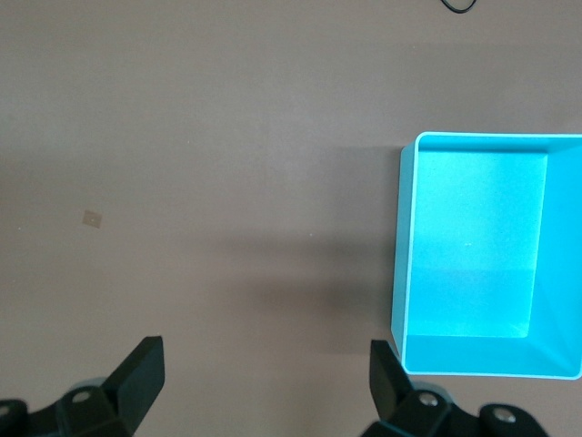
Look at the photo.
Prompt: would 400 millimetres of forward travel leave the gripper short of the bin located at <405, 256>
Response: no

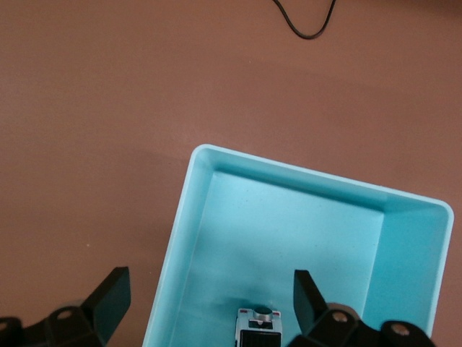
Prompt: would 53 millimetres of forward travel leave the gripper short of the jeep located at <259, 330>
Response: yes

